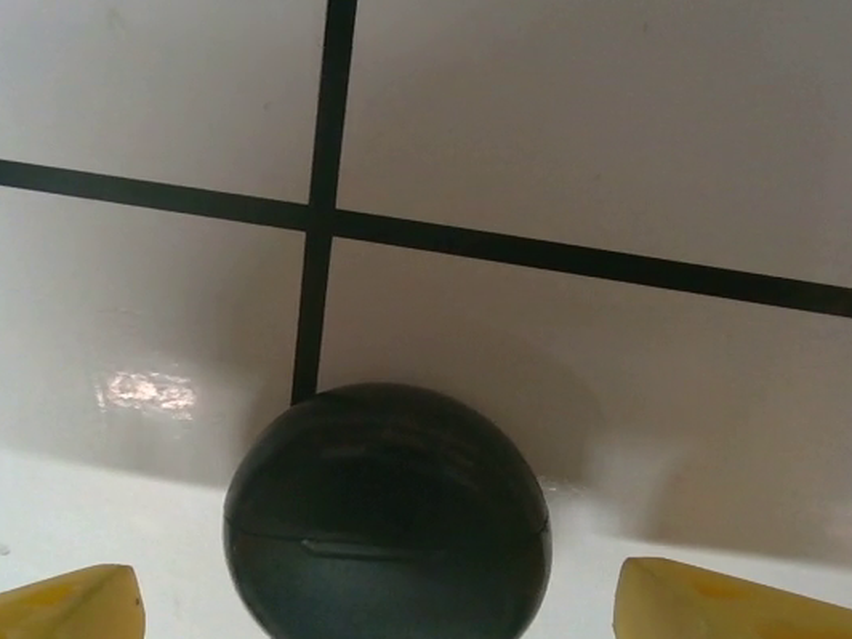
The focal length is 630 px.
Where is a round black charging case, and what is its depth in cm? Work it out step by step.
Pixel: (388, 530)
Edges: (225, 521), (552, 549)
Apparent size = sqrt((552 - 225)**2 + (549 - 521)**2) = 328 px
Physical size ~ 4.9 cm
Distance = focal length * physical size / apparent size = 630 * 4.9 / 328 = 9.4 cm
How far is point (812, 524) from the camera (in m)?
0.097
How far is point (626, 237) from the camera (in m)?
0.086
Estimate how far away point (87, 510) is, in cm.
11.8
